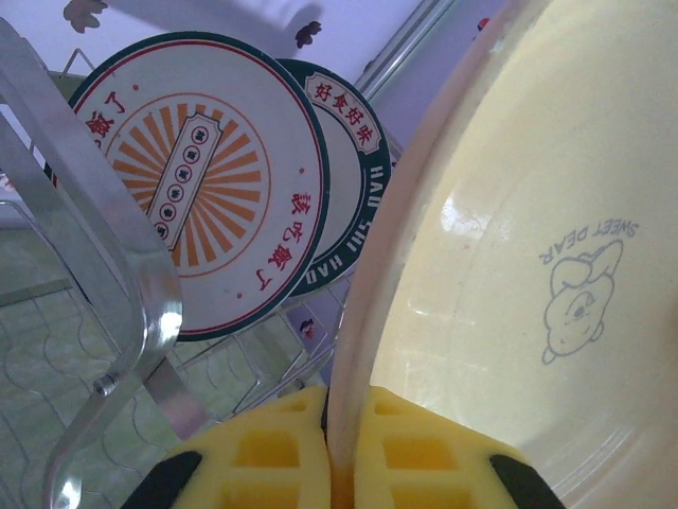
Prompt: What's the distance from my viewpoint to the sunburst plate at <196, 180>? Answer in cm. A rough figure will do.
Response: 25 cm

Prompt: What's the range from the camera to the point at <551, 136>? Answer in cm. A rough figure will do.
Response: 10 cm

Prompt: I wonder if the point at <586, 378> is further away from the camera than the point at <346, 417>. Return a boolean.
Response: true

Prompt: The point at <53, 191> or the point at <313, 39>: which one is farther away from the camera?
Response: the point at <313, 39>

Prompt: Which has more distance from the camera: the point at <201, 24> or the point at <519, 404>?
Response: the point at <201, 24>

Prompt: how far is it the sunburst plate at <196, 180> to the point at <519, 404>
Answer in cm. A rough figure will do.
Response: 21 cm

